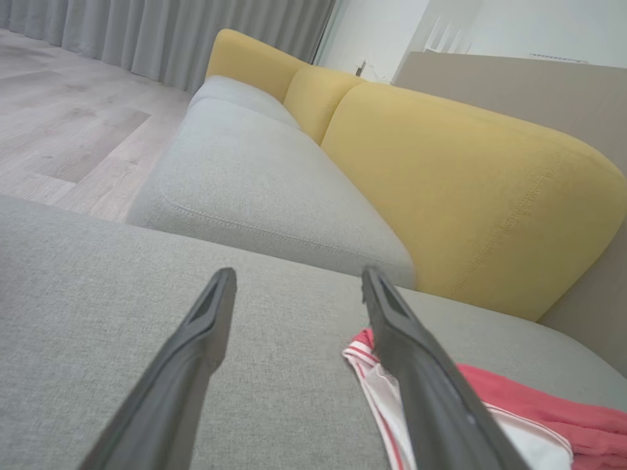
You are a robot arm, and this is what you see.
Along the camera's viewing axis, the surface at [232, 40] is 241.0 centimeters out.
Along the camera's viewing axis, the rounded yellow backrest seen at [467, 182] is 68.6 centimeters out.
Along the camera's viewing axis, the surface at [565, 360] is 46.5 centimeters out.
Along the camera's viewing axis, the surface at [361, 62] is 218.4 centimeters out.
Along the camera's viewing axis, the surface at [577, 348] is 55.2 centimeters out.
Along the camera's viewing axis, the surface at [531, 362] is 40.4 centimeters out.
